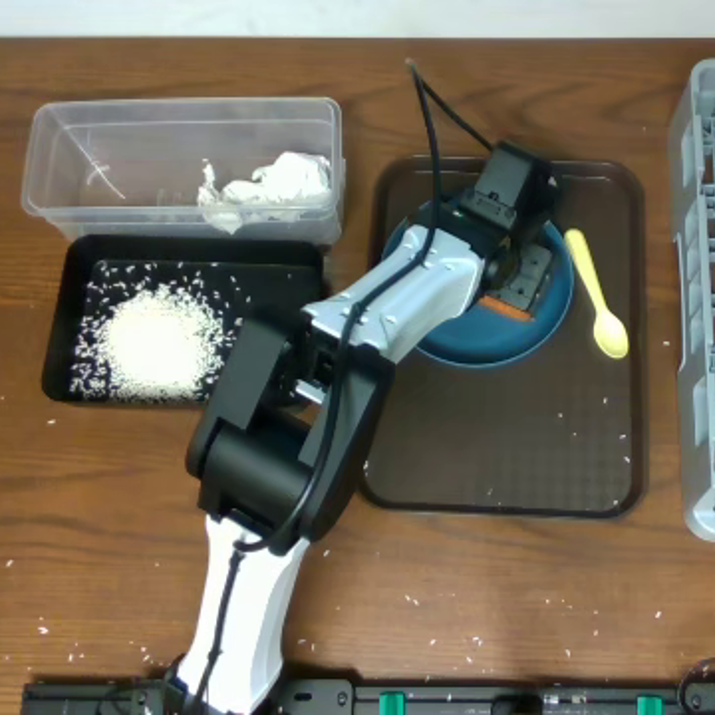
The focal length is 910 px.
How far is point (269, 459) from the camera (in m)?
0.534
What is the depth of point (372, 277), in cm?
60.7
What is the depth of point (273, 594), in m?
0.613
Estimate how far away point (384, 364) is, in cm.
52.8
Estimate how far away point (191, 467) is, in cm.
54.7
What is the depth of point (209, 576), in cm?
60.2
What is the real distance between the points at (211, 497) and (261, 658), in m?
0.172
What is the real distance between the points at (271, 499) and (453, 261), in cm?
22.2
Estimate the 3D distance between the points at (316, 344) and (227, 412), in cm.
6.6
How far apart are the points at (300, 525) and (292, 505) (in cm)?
1.3
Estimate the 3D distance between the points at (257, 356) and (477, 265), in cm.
20.3
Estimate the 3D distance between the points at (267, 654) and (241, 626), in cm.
7.0
